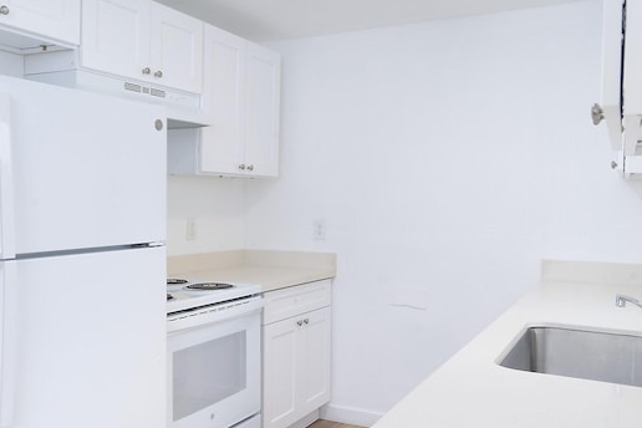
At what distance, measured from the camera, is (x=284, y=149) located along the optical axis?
3734 mm

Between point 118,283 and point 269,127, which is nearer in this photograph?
point 118,283

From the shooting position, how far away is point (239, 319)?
105 inches

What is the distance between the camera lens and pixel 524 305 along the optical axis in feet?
7.43

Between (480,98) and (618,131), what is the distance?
6.75 ft

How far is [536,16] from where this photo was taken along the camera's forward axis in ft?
10.2

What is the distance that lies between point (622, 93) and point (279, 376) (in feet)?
7.73

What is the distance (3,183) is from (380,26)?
2.43 meters

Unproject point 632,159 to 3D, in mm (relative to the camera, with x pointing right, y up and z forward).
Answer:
(1229, 214, 2421)

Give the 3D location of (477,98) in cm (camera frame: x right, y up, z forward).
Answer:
(83, 61, 324)

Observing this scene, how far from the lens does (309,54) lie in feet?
12.0

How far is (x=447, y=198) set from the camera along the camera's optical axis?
331 centimetres

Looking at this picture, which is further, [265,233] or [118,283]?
[265,233]

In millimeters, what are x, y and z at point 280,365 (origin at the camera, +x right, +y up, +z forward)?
(-203, -757, 3043)

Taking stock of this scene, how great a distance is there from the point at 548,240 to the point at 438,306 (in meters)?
0.67

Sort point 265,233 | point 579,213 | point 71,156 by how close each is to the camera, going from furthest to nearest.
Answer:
point 265,233, point 579,213, point 71,156

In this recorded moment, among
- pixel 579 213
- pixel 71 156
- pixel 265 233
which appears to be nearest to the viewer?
pixel 71 156

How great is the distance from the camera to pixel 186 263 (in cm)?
329

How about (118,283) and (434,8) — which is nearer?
(118,283)

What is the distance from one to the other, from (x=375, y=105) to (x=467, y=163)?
632 mm

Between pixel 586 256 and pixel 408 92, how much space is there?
1267mm

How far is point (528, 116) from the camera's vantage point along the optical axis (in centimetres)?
313

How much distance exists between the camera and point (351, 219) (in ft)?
11.6
